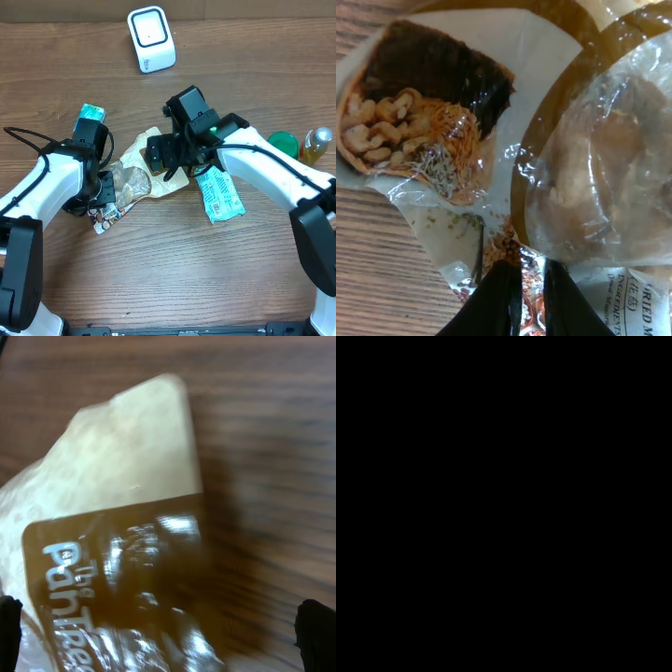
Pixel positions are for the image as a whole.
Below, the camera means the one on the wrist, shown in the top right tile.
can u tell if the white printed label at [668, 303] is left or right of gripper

Right

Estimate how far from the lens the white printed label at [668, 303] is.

9.7 cm

